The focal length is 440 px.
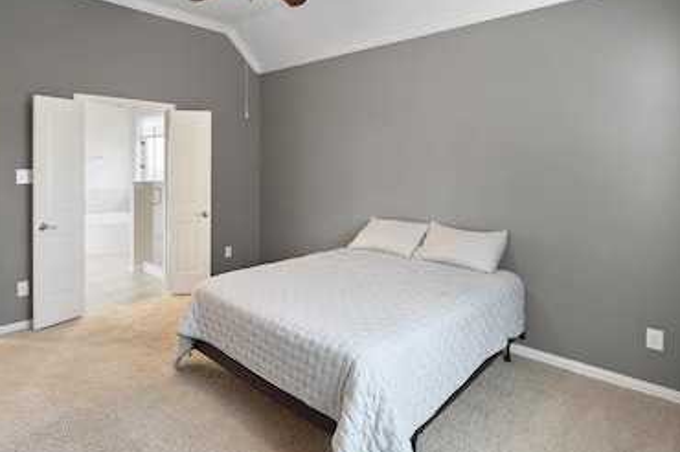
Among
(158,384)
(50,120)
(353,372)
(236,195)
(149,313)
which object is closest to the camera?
(353,372)

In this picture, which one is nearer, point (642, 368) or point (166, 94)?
point (642, 368)

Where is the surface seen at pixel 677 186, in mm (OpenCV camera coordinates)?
(2027, -280, 3037)

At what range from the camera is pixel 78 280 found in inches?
150

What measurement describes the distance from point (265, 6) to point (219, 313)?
3203 mm

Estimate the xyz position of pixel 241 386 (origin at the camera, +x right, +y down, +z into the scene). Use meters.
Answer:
(-0.66, 1.00, 2.93)

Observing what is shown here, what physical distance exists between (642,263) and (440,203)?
1.41m

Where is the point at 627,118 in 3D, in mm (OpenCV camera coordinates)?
(1840, -735, 3121)

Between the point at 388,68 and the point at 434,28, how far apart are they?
1.82 feet

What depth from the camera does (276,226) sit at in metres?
5.35

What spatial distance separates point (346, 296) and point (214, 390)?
40.1 inches

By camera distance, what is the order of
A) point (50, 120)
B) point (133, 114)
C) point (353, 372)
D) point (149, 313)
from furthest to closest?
point (133, 114) > point (149, 313) > point (50, 120) > point (353, 372)

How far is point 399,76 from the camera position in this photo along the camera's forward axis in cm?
412

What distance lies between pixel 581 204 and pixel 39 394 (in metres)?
3.77

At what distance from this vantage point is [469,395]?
3074 mm

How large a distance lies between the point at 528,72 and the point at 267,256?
3458mm

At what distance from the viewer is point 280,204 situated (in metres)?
5.29

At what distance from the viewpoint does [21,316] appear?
11.6 feet

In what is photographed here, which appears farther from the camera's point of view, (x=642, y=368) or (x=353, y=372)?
(x=642, y=368)

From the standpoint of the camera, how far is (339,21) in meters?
4.13

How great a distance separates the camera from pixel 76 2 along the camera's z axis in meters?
3.47

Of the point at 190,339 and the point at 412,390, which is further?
the point at 190,339

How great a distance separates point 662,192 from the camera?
3085 mm
